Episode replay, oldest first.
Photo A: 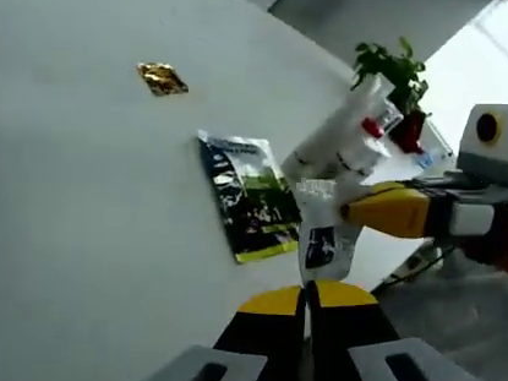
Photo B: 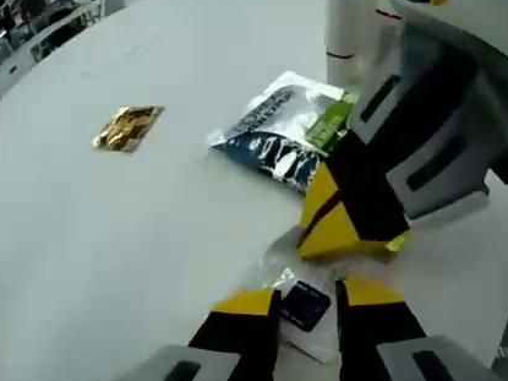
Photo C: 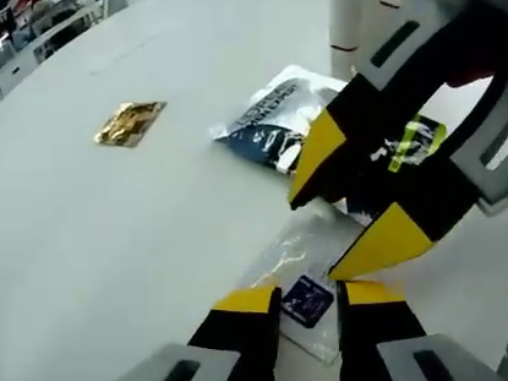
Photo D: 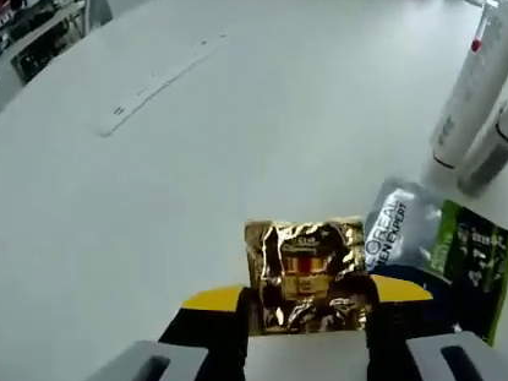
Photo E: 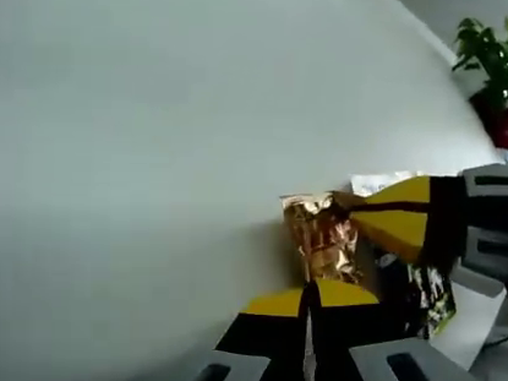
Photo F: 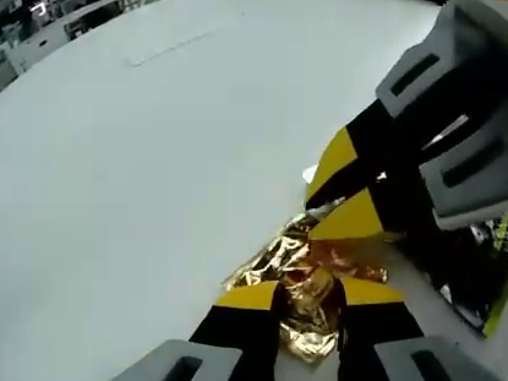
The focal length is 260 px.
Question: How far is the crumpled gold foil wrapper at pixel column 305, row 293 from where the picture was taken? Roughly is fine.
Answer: 122 millimeters

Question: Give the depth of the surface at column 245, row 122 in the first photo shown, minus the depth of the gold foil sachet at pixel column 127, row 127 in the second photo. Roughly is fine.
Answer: 143 millimeters

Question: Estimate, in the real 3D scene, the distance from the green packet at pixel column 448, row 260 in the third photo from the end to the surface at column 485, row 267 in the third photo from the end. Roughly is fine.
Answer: 43 millimeters

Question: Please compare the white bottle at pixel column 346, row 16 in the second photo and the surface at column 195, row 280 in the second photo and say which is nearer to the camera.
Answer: the surface at column 195, row 280 in the second photo

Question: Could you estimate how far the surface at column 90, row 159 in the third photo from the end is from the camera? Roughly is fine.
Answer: 288 millimeters

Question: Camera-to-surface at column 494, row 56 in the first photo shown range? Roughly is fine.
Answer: 1356 millimeters

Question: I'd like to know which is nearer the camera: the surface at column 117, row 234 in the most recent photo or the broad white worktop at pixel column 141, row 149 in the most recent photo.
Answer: the surface at column 117, row 234 in the most recent photo

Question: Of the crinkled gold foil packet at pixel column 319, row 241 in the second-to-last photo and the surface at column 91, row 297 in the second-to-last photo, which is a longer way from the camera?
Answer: the crinkled gold foil packet at pixel column 319, row 241 in the second-to-last photo

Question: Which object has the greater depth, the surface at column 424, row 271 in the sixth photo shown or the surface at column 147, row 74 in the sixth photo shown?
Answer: the surface at column 147, row 74 in the sixth photo shown

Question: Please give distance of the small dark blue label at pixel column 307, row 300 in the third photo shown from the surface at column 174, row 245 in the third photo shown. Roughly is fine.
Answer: 85 millimeters

